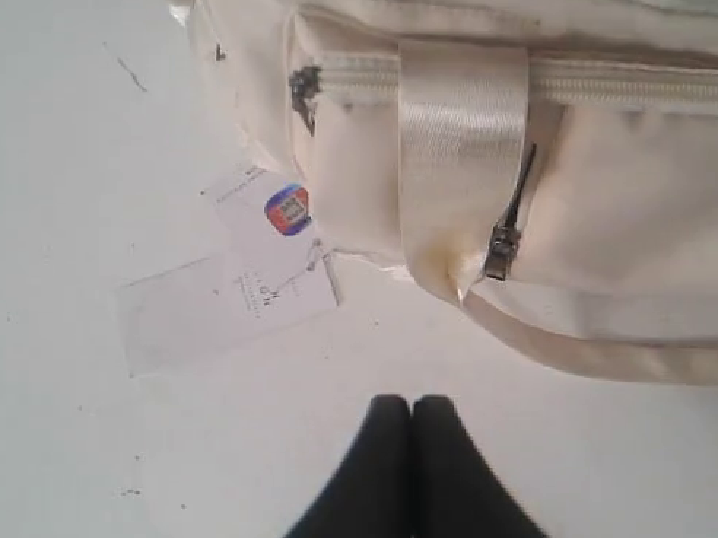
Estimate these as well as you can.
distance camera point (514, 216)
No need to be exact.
~11 in
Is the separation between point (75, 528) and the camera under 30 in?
yes
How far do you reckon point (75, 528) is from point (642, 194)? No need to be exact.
~12 in
